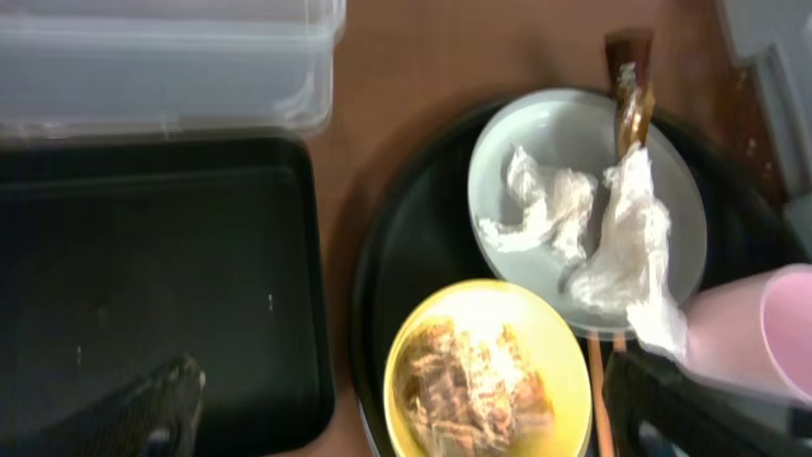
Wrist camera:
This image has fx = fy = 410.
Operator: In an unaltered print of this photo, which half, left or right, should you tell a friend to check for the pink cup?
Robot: Right
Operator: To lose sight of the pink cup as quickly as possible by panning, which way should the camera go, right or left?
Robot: Left
